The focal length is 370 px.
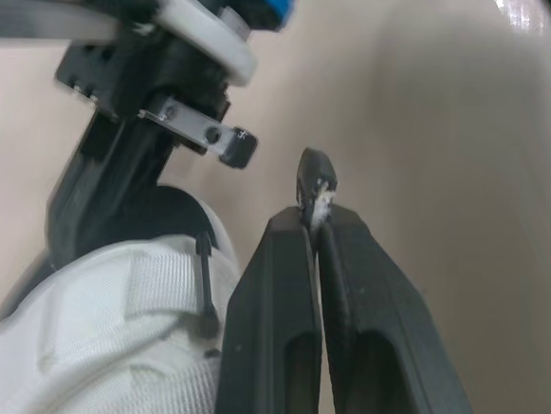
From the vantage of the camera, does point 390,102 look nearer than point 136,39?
No

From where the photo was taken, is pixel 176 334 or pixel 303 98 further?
pixel 303 98

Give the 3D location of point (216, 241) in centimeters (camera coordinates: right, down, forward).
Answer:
(-2.5, 1.5, 16.1)

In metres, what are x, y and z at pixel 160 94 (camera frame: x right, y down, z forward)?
(-0.038, -0.038, 0.124)

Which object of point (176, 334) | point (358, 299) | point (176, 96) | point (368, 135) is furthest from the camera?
point (368, 135)

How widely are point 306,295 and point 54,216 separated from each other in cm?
12.0

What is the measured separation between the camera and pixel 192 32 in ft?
0.379

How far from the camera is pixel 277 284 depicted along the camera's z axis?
6.5 centimetres

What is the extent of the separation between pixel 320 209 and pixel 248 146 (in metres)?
0.057

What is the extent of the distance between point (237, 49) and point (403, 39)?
15.7cm

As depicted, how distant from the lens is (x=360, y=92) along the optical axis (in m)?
0.219

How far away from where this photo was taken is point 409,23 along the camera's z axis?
0.818 ft

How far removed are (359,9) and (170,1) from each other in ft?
0.652

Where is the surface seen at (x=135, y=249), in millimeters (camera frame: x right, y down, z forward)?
(-45, 13, 119)

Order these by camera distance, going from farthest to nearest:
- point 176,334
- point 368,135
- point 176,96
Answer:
point 368,135, point 176,96, point 176,334

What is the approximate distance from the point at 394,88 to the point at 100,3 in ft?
0.557

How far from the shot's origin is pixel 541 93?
0.668ft

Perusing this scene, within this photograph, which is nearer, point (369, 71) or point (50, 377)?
point (50, 377)

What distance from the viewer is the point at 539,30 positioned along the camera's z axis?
232 millimetres

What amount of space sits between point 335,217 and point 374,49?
0.195 m

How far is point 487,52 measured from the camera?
227 millimetres

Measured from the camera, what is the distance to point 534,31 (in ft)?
0.761

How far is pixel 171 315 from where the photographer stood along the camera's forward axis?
3.73 inches
